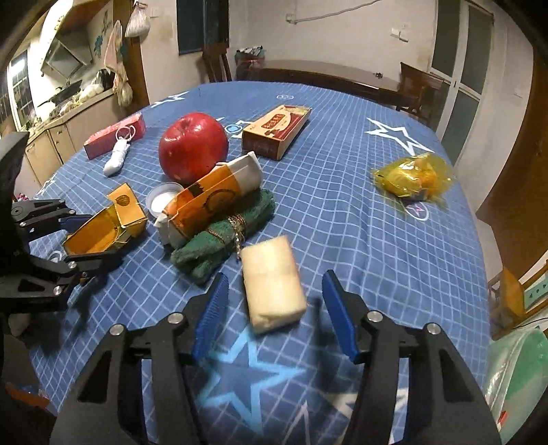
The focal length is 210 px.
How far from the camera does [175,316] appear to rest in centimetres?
7.3

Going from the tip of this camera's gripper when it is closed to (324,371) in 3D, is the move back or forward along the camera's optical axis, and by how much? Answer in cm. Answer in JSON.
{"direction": "back", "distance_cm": 3.0}

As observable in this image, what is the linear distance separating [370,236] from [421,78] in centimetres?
189.5

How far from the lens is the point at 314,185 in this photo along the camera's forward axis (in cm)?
20.9

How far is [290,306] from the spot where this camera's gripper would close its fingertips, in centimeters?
2.9

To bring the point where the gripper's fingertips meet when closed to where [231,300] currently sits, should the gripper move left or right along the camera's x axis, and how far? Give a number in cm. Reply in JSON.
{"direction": "left", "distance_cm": 3.1}

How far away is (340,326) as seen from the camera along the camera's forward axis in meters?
0.081

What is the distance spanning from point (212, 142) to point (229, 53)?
2.301 metres

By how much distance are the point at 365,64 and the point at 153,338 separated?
2160mm

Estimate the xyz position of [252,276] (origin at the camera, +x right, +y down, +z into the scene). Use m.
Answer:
(-0.014, 0.027, 0.113)

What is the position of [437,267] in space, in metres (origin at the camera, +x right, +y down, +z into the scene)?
(0.144, 0.037, 0.145)

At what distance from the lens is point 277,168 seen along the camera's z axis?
0.227m

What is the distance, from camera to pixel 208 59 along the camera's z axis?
1.237 metres

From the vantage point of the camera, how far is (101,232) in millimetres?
143

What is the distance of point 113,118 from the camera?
106.3 centimetres

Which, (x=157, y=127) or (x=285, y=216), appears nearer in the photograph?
(x=285, y=216)

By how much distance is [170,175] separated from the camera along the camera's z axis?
19.3 centimetres

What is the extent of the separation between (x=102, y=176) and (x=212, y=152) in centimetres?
21.2

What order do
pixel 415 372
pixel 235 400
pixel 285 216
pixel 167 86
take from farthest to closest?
pixel 167 86
pixel 285 216
pixel 235 400
pixel 415 372

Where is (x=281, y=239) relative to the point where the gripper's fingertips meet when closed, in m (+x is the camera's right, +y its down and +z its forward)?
(0.001, -0.028, 0.000)

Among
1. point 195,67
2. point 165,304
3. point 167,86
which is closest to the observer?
point 165,304

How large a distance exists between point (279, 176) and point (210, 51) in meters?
1.776

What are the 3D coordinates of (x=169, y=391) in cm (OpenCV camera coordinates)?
(-3.1, 4.8, 4.0)

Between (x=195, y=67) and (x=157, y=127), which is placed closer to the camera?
(x=157, y=127)

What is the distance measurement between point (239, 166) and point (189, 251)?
0.210 ft

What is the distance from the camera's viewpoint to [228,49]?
158.3 cm

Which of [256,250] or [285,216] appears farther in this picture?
[285,216]
